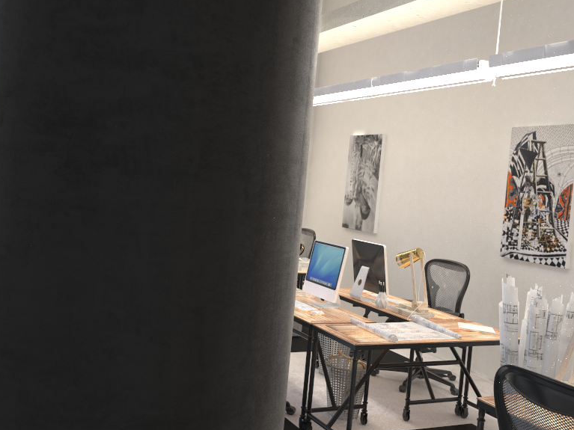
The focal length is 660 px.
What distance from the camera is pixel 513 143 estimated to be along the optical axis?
5986 millimetres

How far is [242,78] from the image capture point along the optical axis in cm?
83

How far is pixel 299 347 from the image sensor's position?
6.73 m

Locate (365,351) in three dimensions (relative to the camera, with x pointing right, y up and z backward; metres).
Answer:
(0.80, -1.39, -6.79)

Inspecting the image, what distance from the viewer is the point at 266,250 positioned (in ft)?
2.94

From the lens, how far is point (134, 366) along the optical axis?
0.80 meters

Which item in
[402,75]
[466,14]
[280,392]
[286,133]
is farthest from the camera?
[466,14]

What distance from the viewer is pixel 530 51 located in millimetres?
3740

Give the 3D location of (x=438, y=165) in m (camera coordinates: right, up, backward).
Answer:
(1.59, 0.52, -6.98)

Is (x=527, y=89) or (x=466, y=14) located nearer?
(x=527, y=89)

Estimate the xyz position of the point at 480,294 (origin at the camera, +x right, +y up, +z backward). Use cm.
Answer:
(184, -75, -632)

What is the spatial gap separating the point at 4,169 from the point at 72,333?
0.21 m

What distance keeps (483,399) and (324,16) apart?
4235mm

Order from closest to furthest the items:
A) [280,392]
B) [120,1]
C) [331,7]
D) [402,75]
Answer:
1. [120,1]
2. [280,392]
3. [402,75]
4. [331,7]

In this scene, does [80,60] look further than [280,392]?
No

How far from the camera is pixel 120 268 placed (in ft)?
2.60

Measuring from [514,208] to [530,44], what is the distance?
1.48 metres

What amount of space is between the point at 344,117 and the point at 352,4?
301cm

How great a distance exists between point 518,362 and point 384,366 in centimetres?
83

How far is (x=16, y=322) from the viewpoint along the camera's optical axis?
31.5 inches

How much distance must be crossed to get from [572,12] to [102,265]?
18.7ft

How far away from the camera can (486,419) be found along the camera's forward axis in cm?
500

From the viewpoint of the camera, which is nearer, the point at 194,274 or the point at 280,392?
the point at 194,274
